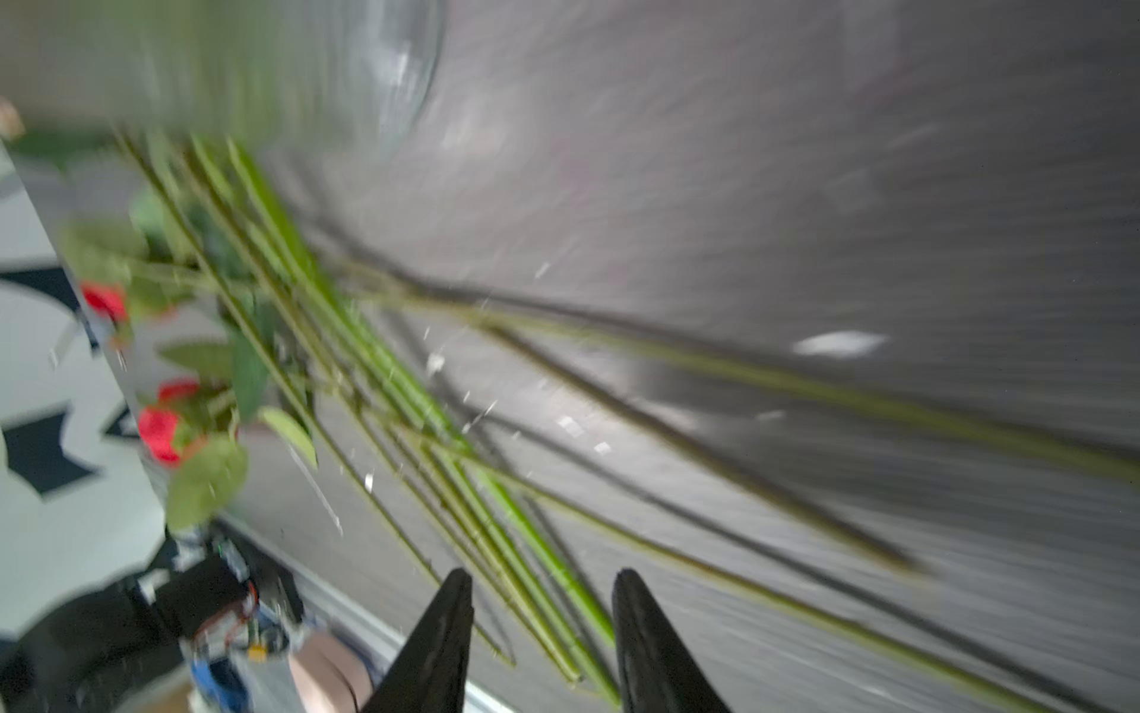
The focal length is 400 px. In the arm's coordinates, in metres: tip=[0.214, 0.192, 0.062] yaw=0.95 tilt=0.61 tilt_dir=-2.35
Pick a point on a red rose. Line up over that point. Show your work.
Red rose: pixel (101, 295)
Spot straight below the gripper: (626, 475)
Error right in the image ≈ -0.305 m
Error up in the image ≈ 0.030 m
Image right, in the arm's axes = (cos(yaw), sin(yaw)) = (cos(0.95), sin(0.95)) = (0.582, 0.813)
Image up, in the arm's axes = (-sin(yaw), cos(yaw)) = (-0.813, 0.582)
Move = error right × image right + error up × image up = -0.305 × (0.582, 0.813) + 0.030 × (-0.813, 0.582) = (-0.202, -0.231) m
Target = tip + move = (0.214, 0.192) + (-0.202, -0.231) = (0.012, -0.039) m
Length of the move = √((-0.202)² + (-0.231)²) = 0.307 m
Already lined up (within 0.02 m)? 0.307 ≥ 0.02, so no
